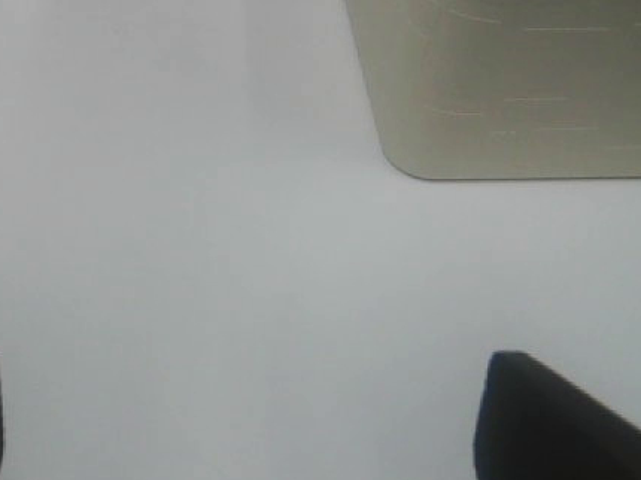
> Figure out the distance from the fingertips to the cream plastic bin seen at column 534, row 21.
Roughly 13.0 in.
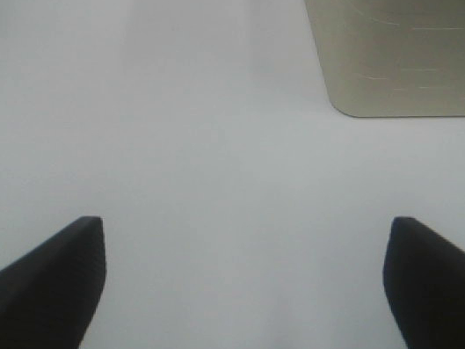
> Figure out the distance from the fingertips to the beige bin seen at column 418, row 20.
Roughly 12.9 in.
